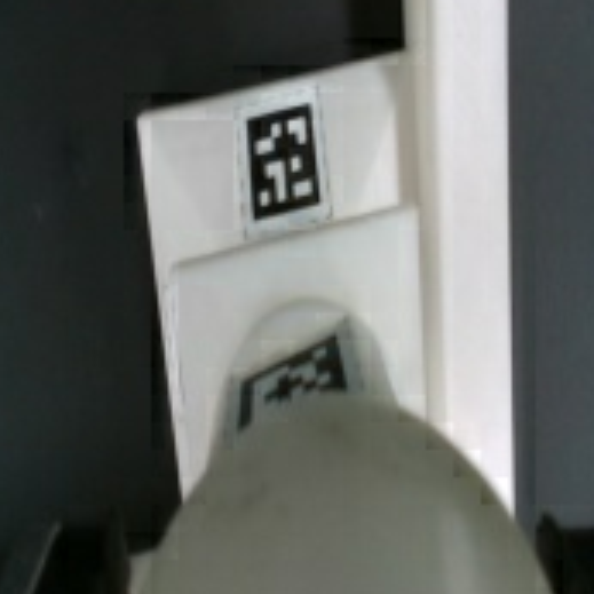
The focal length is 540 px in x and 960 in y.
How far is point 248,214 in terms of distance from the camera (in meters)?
0.159

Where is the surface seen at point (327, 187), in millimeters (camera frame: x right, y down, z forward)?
(9, -18, 161)

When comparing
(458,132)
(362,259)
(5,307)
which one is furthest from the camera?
(5,307)

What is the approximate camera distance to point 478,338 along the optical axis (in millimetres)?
163

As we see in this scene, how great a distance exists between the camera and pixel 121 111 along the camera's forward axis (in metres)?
0.173

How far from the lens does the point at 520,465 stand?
204mm

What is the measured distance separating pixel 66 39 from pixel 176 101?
0.035 metres

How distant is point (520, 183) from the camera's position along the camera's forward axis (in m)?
0.188

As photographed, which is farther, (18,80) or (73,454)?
(73,454)

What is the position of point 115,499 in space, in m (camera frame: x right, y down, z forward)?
(-0.064, 0.040, 0.193)

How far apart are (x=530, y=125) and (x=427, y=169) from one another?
1.89 inches

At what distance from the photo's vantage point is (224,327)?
0.394 feet

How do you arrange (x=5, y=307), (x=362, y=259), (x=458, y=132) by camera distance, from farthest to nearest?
(x=5, y=307) > (x=458, y=132) > (x=362, y=259)

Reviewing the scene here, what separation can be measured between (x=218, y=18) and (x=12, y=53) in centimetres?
6.4

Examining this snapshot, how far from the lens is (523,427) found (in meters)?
0.202

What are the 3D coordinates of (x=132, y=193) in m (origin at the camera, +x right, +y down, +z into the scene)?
(-0.054, -0.019, 0.177)

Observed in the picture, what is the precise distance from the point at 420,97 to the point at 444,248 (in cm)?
2.7

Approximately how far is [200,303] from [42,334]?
89mm

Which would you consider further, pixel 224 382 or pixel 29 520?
pixel 29 520

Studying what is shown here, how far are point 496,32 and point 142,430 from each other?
0.134m

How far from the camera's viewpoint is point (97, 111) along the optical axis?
17.2 cm

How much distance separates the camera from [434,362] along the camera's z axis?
0.561 ft

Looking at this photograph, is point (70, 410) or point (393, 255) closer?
point (393, 255)
